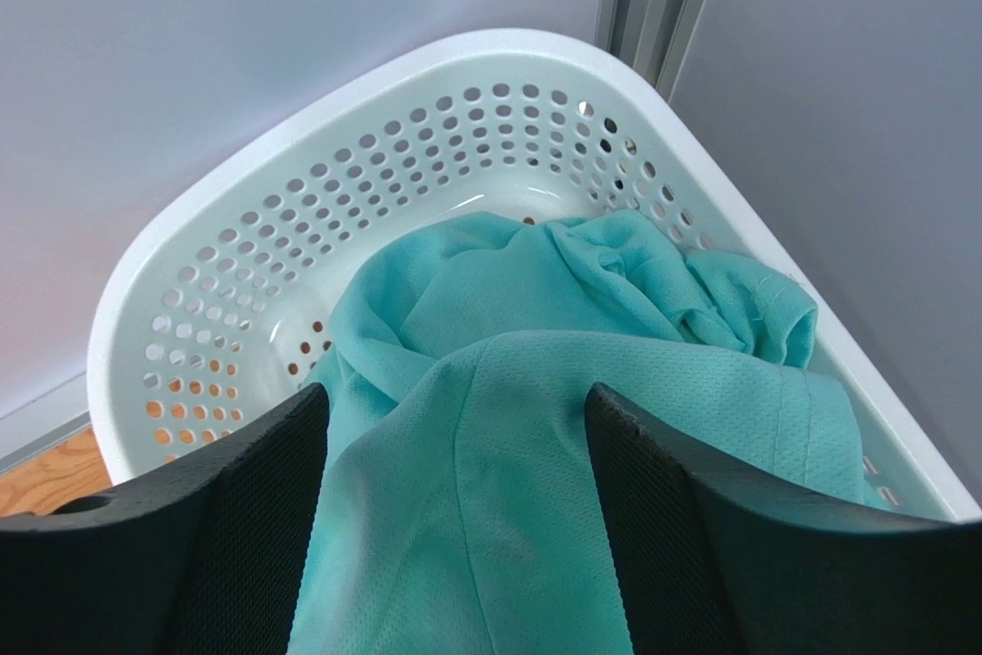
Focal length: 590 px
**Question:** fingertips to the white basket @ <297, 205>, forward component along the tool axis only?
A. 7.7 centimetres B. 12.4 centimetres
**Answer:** B. 12.4 centimetres

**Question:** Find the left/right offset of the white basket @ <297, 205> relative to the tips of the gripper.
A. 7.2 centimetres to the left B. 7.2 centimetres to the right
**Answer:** A. 7.2 centimetres to the left

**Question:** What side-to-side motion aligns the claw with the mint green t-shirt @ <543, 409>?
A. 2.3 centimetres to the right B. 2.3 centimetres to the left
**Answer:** A. 2.3 centimetres to the right

